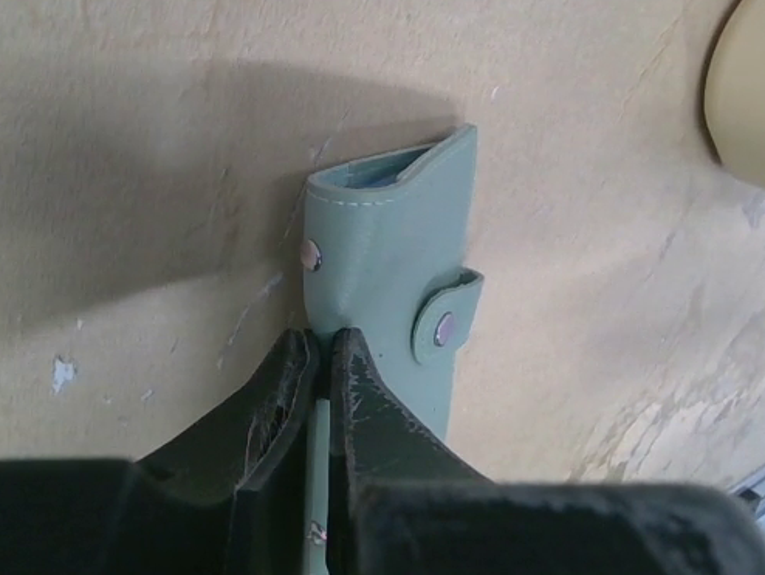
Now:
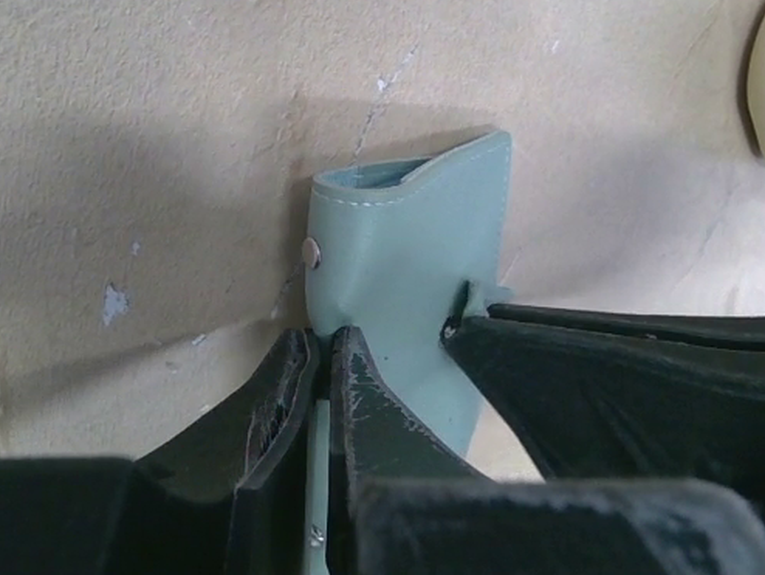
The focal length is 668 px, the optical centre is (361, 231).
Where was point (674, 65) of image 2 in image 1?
[624, 93]
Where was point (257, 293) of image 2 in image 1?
[201, 349]
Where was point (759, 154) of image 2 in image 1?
[719, 162]
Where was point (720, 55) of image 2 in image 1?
[675, 75]
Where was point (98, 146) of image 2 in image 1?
[35, 243]
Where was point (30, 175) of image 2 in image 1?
out of view
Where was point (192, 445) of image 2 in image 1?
on the gripper
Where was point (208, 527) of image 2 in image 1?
on the gripper
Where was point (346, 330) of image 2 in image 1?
on the gripper
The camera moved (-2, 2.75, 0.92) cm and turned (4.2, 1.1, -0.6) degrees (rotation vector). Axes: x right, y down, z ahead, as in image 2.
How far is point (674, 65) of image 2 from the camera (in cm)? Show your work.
In image 1: (624, 93)
Lens distortion: small
With the camera's turn undone = (624, 93) rotated by (-4.2, -1.1, 0.6) degrees = (607, 147)
Shift in y = 147 - 65 = 82 px
Pixels from centre = 147 - 231 = -84 px
Depth = (focal length * move down - pixels from centre * move ahead) / shift = (668 * 2.75 - (-84) * 0.92) / 82 = (1837 - (-77.28)) / 82 = 1914.28 / 82 = 23.3 cm
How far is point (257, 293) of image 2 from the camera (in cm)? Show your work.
In image 1: (201, 349)
Lens distortion: small
With the camera's turn undone = (201, 349) rotated by (-4.2, -1.1, 0.6) degrees = (183, 399)
Shift in y = 399 - 293 = 106 px
Pixels from centre = 399 - 231 = 168 px
Depth = (focal length * move down - pixels from centre * move ahead) / shift = (668 * 2.75 - 168 * 0.92) / 106 = (1837 - 154.56) / 106 = 1682.44 / 106 = 15.9 cm
